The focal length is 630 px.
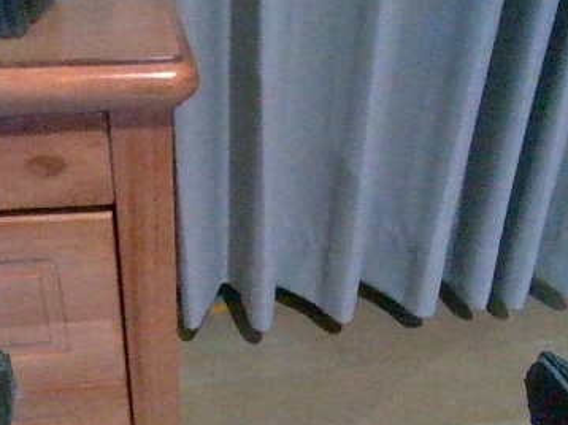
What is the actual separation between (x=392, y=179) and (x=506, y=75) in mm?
180

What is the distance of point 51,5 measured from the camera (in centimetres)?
44.1

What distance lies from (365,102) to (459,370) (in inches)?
15.56

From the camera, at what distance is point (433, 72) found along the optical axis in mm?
762

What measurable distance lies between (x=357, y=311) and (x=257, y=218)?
0.933ft

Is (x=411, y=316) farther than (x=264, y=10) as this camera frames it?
Yes

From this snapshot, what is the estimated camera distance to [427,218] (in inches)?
33.51

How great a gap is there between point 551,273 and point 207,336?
20.13 inches

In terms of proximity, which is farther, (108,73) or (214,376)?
(214,376)

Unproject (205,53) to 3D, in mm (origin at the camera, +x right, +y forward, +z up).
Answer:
(-85, 678, 170)

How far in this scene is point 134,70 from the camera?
0.339m

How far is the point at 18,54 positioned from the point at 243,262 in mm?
526

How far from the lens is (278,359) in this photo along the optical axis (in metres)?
0.874

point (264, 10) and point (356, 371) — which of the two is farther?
point (356, 371)

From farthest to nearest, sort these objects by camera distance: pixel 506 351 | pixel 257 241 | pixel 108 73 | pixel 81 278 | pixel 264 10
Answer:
pixel 506 351 → pixel 257 241 → pixel 264 10 → pixel 81 278 → pixel 108 73

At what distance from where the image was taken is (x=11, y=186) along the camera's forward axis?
14.47 inches

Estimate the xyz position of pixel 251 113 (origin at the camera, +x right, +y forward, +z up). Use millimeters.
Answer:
(-38, 722, 112)

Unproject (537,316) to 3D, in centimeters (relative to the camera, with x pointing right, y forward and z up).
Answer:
(37.8, 98.9, -15.7)

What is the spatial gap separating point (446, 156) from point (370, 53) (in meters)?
0.169

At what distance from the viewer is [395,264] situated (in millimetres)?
913

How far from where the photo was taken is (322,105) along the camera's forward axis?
0.770 metres

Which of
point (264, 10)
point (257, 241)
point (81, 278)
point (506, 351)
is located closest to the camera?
point (81, 278)

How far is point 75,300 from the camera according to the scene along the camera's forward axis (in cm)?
38.7
